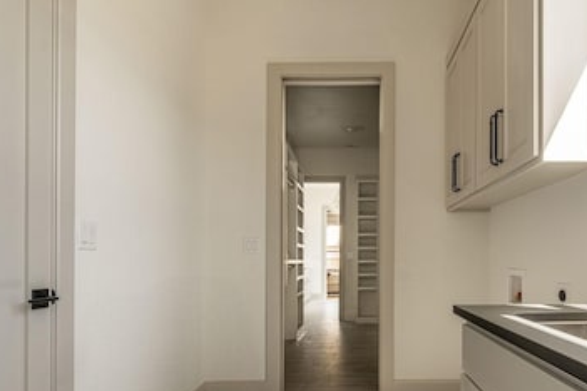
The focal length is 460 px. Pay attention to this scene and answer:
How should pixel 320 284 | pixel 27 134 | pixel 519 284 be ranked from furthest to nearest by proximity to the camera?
pixel 320 284, pixel 519 284, pixel 27 134

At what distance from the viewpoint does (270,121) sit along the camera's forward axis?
11.0 feet

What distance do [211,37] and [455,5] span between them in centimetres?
169

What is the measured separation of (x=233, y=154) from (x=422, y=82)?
1.39 meters

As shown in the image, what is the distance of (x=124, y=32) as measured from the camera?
2.36 metres

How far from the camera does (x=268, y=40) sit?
3418 millimetres

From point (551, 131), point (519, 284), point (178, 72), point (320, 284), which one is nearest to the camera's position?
point (551, 131)

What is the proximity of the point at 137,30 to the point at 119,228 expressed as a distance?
3.18ft

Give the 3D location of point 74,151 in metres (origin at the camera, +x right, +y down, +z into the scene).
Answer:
(-0.77, -0.15, 1.90)

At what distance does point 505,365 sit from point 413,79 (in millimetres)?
2582

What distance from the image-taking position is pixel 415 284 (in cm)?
309

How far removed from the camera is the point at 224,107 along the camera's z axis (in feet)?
11.2

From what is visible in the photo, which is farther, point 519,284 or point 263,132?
point 263,132

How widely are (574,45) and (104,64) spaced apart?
1.82m

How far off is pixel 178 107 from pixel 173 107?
0.25 ft

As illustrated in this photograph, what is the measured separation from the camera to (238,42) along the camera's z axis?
11.3 ft

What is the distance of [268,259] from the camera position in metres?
3.23

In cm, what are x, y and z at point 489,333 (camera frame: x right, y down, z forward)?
(51, 36, 110)

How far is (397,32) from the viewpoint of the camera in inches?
129

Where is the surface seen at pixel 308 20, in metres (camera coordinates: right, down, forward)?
(0.14, -1.18, 3.38)

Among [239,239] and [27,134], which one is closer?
[27,134]

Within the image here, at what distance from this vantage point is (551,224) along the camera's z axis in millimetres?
1981

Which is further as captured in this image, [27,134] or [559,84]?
[27,134]
